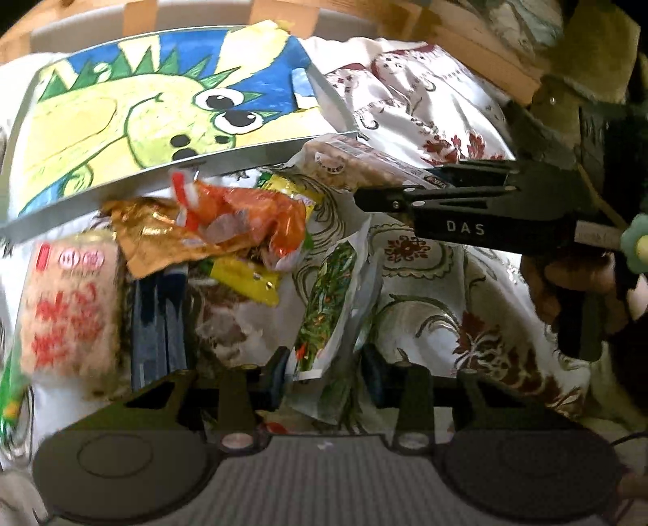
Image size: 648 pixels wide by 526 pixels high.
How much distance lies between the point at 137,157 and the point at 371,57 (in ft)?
1.203

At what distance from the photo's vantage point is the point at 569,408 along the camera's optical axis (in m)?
0.170

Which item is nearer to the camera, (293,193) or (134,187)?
(134,187)

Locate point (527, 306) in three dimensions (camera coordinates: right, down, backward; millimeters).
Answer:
(200, 25, -249)

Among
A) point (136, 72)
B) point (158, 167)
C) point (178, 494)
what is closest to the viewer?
point (178, 494)

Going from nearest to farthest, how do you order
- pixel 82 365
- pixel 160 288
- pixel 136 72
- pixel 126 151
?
pixel 82 365 < pixel 160 288 < pixel 126 151 < pixel 136 72

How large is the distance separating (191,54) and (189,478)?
17.18 inches

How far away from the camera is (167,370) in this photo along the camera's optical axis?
14.3 centimetres

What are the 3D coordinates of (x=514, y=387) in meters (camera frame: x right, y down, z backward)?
(0.159, 0.089, -0.205)

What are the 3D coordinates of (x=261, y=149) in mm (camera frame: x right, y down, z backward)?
(-55, -113, -236)

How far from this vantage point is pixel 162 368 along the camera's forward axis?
0.467 ft

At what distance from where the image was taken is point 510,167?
0.179 m

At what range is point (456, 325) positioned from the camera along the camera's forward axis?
19.5cm

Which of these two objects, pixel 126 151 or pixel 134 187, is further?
pixel 126 151

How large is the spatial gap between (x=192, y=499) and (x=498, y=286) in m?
0.264

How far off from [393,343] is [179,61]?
1.319ft

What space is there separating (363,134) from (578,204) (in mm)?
266

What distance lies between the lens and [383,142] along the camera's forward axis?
1.095ft

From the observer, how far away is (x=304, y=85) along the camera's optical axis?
30.9 centimetres

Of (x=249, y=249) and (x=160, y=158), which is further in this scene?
(x=160, y=158)

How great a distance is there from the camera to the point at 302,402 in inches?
5.21

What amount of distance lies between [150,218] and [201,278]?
2.28 inches

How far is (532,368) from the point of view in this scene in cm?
21.9
